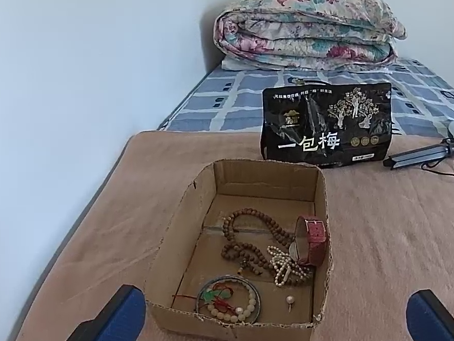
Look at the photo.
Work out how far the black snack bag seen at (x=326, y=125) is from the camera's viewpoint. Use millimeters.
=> 523 millimeters
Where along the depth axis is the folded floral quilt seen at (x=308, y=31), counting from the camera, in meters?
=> 1.070 meters
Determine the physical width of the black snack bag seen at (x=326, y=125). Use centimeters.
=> 15.0 centimeters
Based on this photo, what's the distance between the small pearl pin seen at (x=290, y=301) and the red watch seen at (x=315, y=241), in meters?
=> 0.072 meters
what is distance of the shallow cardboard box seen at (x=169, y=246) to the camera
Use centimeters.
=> 34.1 centimeters
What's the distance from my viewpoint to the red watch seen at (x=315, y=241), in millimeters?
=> 330 millimeters
